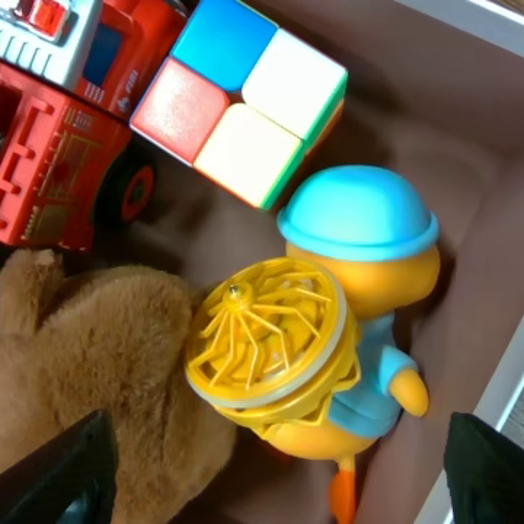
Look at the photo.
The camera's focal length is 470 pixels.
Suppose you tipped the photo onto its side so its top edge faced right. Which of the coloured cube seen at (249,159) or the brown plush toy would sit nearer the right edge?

the coloured cube

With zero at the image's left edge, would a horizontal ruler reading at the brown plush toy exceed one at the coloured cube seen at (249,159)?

no

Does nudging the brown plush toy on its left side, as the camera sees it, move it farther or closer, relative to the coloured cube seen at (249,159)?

closer

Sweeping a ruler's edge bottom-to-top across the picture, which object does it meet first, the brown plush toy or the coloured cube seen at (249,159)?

the brown plush toy

